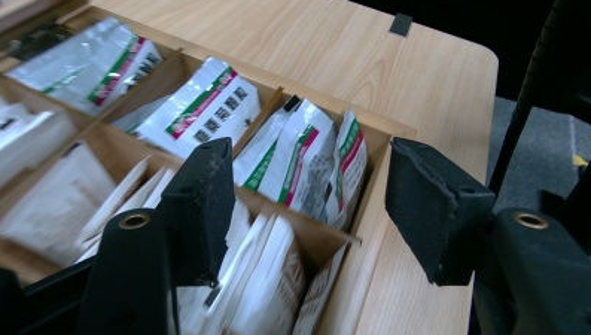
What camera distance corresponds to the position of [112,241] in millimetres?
65

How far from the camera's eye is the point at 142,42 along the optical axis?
19.7 centimetres

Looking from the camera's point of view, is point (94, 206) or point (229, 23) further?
point (229, 23)

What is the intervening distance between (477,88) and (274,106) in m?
0.249

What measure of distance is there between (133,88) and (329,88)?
0.182 metres

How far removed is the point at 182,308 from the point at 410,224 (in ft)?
0.279

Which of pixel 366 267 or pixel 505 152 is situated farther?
pixel 505 152

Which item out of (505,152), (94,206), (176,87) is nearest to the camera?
(94,206)

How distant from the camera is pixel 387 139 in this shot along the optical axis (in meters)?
0.177

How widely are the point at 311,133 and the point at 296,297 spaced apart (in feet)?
0.278

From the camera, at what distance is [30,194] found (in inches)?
5.30

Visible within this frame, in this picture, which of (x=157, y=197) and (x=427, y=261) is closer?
(x=427, y=261)

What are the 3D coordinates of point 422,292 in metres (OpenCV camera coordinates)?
(0.080, 0.079, 0.204)

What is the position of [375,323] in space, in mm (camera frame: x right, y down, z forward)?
(47, 92, 190)

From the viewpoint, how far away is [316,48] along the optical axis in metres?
0.343

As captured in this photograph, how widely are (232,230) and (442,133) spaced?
22.5 centimetres

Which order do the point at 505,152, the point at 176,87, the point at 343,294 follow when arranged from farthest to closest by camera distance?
the point at 505,152 → the point at 176,87 → the point at 343,294

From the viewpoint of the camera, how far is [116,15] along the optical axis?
211mm

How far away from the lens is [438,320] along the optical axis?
0.641 ft

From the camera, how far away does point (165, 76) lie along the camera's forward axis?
0.641 ft

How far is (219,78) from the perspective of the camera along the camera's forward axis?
182mm

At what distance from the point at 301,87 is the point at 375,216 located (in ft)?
0.288

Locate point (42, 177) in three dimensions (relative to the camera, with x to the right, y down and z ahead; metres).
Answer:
(-0.111, 0.005, 0.138)
